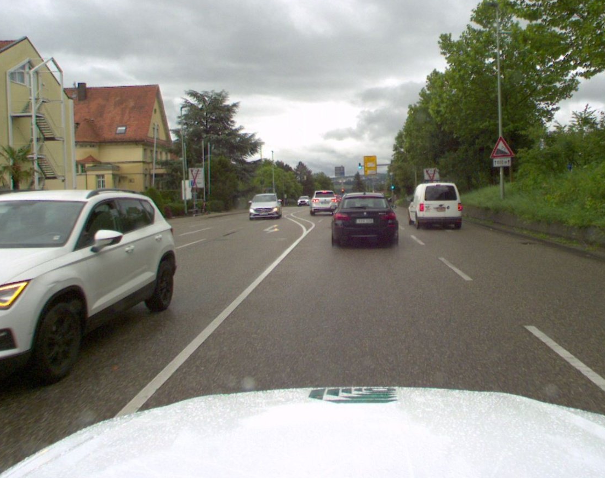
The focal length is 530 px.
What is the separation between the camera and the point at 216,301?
759 centimetres

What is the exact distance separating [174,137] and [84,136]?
11.9m

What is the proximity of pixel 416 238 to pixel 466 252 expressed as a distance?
3.77 m

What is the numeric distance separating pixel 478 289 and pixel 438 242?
748 centimetres

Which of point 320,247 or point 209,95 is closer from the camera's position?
point 320,247

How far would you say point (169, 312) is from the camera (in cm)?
715

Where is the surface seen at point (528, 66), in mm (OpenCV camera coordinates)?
(11012, -8284, 24402)

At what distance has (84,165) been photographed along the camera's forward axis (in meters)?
66.1

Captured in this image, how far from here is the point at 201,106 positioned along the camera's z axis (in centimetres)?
6704

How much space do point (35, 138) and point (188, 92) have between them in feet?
91.9

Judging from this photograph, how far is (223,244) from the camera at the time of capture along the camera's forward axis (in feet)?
52.0

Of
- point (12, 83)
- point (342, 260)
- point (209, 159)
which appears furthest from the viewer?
point (209, 159)

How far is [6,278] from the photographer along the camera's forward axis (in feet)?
14.4

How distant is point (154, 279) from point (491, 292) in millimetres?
4648

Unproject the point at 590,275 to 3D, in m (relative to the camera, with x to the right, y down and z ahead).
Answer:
(4.95, 0.61, 8.85)

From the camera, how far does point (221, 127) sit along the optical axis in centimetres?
6668

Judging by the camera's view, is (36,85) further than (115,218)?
Yes

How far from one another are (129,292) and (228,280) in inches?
143

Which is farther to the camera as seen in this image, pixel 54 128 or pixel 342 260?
pixel 54 128

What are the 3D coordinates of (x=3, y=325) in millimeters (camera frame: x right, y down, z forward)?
(-2225, 621, 4269)

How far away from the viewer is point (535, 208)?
15987 mm

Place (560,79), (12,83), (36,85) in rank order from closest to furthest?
(560,79) < (12,83) < (36,85)

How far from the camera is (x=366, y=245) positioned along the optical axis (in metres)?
14.2
